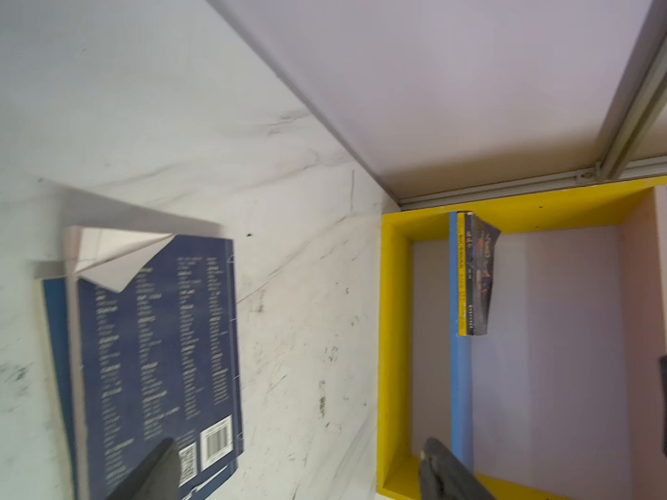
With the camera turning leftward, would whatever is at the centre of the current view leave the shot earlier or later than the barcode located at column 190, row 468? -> Earlier.
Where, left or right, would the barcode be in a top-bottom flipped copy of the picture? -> Left.
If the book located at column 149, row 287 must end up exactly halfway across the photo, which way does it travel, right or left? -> Right.
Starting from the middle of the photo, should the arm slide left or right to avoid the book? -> Right.
